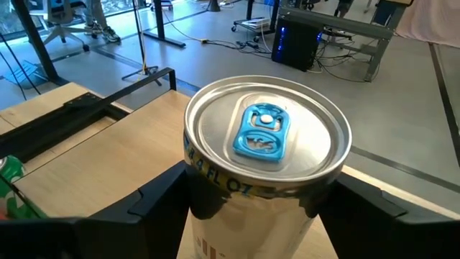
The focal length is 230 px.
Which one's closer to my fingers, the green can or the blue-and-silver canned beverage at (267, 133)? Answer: the blue-and-silver canned beverage
